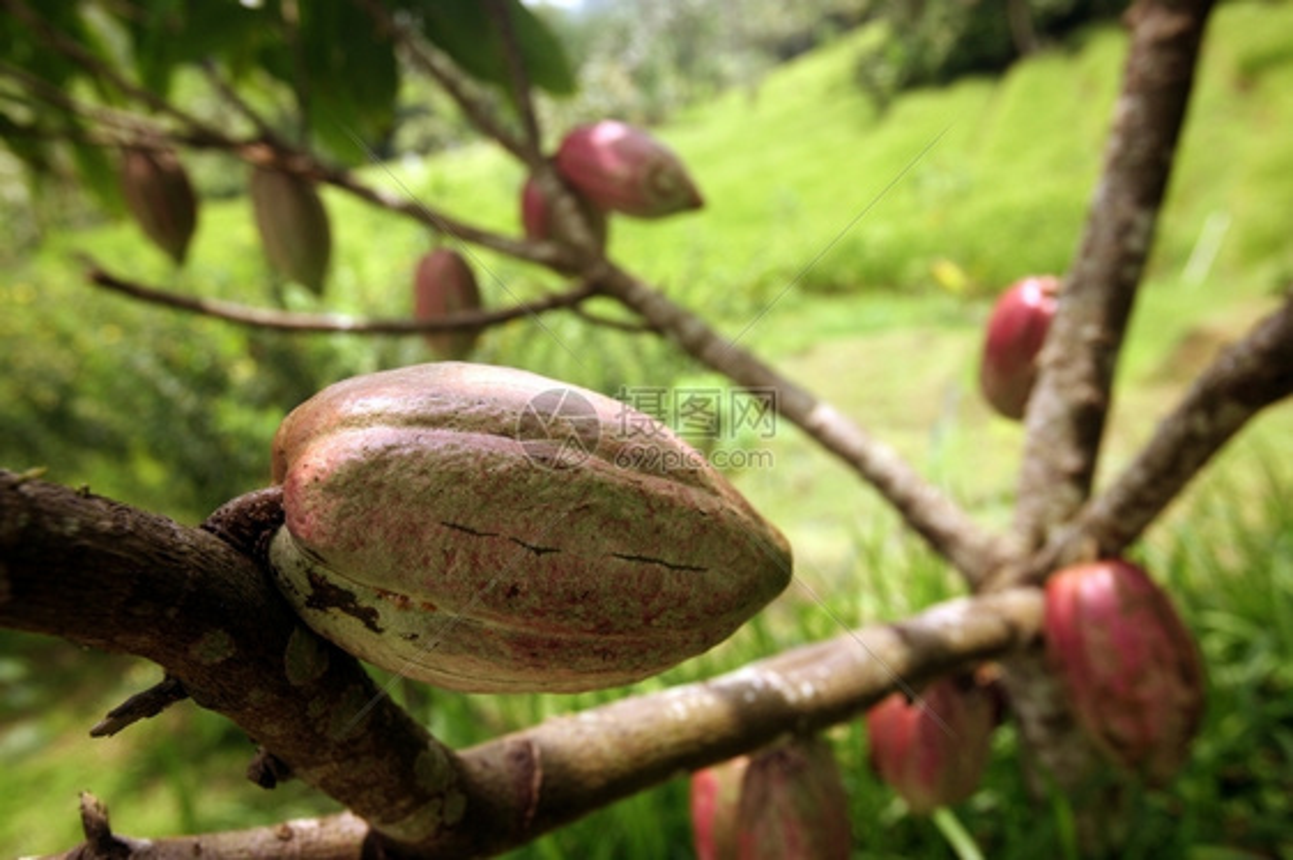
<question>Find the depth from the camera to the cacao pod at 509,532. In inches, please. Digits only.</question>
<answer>14.5</answer>
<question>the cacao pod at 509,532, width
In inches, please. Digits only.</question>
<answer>4.2</answer>
